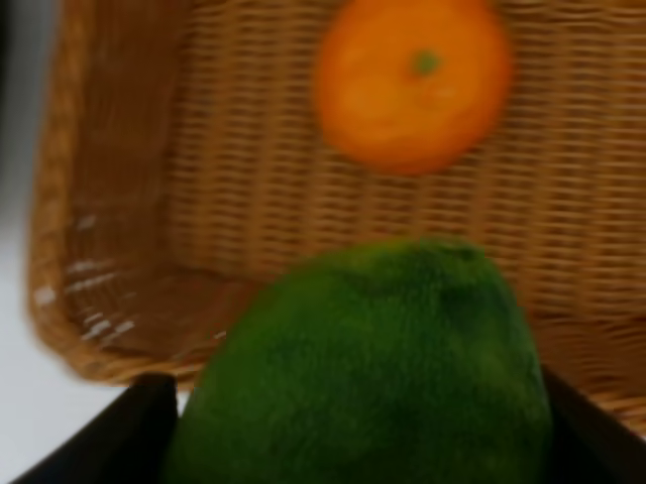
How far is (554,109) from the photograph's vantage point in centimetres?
27.5

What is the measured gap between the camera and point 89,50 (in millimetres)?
237

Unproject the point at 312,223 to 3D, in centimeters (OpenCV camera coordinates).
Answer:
(-0.5, -1.1, 28.2)

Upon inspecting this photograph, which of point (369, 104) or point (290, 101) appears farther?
point (290, 101)

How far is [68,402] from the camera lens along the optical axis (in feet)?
0.951

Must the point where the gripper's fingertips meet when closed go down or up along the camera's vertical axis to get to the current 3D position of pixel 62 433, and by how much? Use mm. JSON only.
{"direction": "down", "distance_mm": 57}

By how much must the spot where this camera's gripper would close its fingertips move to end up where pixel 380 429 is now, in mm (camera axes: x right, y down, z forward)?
(3, -6, -37)

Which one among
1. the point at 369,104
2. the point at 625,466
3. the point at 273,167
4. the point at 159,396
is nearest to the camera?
the point at 625,466

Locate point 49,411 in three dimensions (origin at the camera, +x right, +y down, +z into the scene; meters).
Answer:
(-0.128, 0.078, 0.290)

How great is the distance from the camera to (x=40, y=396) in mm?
290

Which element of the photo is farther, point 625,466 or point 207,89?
point 207,89

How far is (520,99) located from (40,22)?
22.8cm

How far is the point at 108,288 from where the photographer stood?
25.3 centimetres

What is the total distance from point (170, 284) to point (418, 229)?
11.6 cm

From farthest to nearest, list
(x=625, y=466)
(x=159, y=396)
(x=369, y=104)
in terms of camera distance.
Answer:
(x=369, y=104)
(x=159, y=396)
(x=625, y=466)

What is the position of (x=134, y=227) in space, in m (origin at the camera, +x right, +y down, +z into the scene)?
(-0.084, -0.009, 0.272)

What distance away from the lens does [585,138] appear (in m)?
0.273

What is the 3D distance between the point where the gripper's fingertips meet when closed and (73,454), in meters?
0.051

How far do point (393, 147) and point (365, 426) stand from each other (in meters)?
0.167

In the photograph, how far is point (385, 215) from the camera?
28.1 centimetres

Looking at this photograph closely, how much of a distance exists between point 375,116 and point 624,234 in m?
0.129

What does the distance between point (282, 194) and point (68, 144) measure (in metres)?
0.094

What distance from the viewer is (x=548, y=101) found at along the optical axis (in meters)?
0.275

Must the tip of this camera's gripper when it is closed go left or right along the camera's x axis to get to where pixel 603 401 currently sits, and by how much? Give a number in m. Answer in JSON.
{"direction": "right", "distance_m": 0.099}

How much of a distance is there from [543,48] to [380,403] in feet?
0.780

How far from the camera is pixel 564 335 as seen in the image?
0.265 metres
